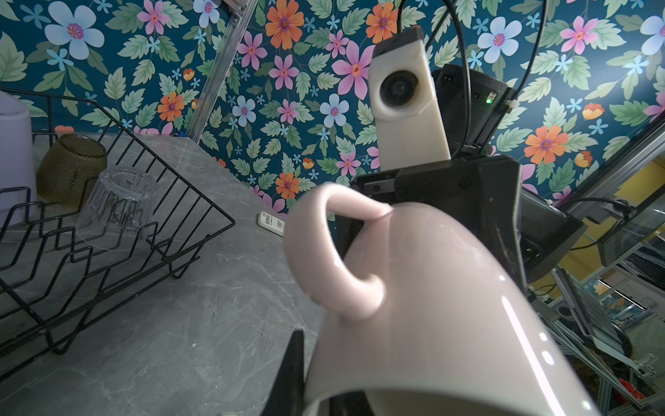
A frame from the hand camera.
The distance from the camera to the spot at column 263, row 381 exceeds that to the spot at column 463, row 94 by 15.4 cm.
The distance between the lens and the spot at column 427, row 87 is 13.8 cm.
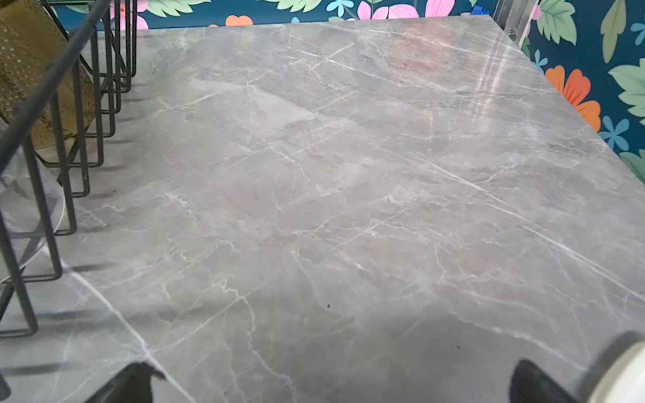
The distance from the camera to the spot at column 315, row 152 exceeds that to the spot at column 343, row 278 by 6.2 cm.
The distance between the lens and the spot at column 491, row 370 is 17.7 cm.
